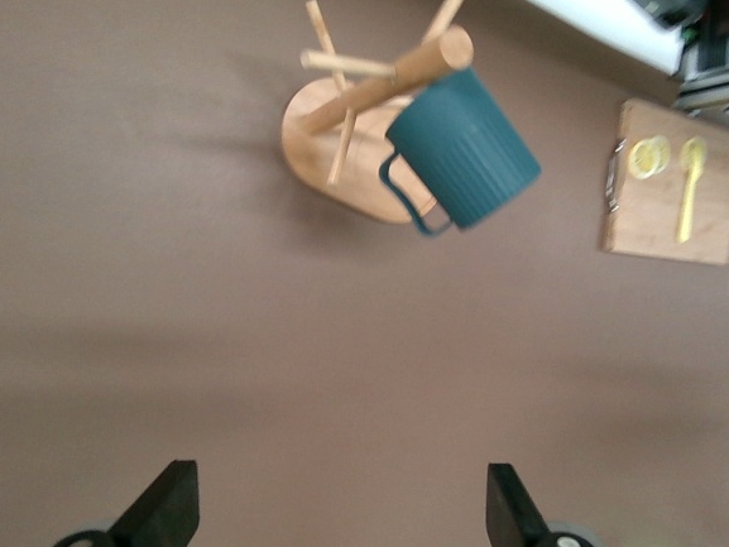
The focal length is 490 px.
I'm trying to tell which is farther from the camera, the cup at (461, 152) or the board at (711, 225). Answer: the board
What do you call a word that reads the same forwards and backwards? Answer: It's called a palindrome, like "level".
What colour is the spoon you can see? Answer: Yellow
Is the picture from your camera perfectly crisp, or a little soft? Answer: It's a little soft, with fine detail slightly blurred.
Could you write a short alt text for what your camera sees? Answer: A ribbed teal mug by a wooden peg stand, with a wooden board holding a yellow spoon and lemon slices off to the right.
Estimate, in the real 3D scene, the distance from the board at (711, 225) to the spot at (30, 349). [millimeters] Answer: 1032 mm
